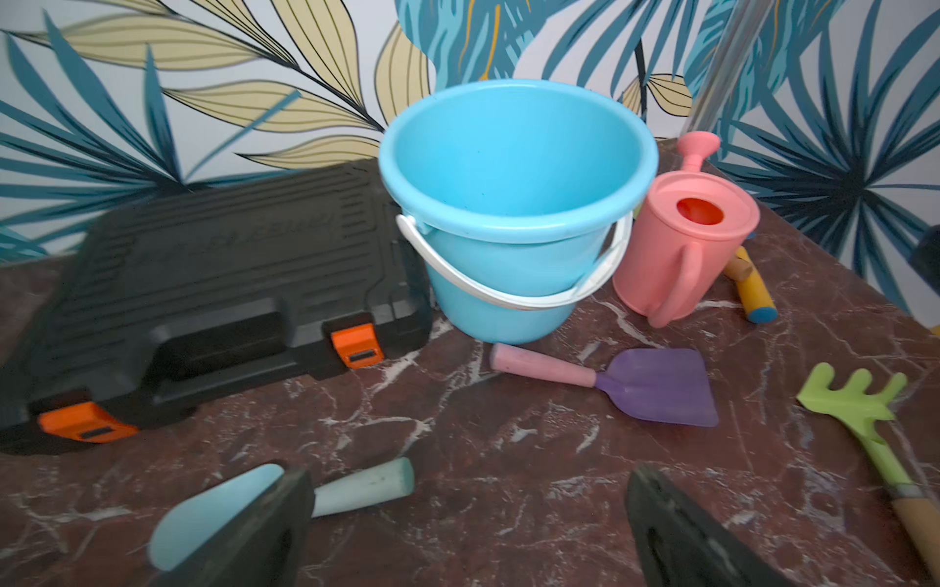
Along the approach vector, what's the offset from the TCP to the pink plastic watering can?
A) 25.7 cm
B) 5.6 cm
C) 12.0 cm
-> A)
Can you tell me the distance from the gripper's fingers to the blue bucket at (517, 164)?
A) 22.0 cm
B) 34.4 cm
-> B)
Please estimate how far the black case at (210, 288) lies ahead of the gripper tips along its pointing axis.
A) 45.3 cm
B) 22.6 cm
-> B)
